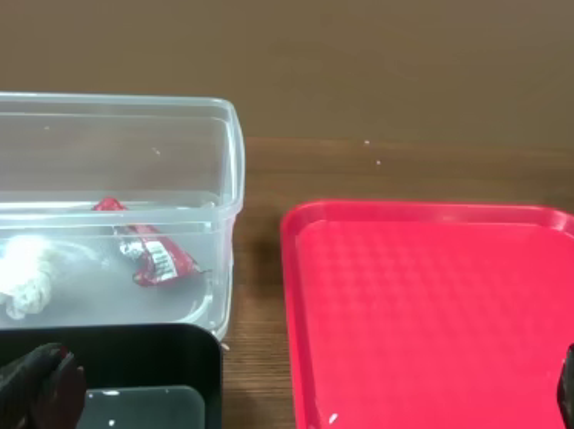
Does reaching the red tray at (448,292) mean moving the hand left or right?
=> right
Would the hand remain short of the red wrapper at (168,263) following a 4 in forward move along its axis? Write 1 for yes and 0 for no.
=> 1
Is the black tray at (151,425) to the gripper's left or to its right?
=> left
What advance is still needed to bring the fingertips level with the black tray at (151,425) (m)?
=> 0.113 m
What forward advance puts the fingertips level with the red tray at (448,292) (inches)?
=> 9.4 in
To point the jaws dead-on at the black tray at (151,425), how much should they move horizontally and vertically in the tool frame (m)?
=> 0.090 m left; 0.156 m down
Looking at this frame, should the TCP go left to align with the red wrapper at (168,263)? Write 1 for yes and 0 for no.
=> 1
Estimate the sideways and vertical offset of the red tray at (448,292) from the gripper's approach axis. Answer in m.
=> 0.098 m right; 0.165 m down
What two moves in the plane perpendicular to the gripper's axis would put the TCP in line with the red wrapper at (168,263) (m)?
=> 0.095 m left; 0.104 m down
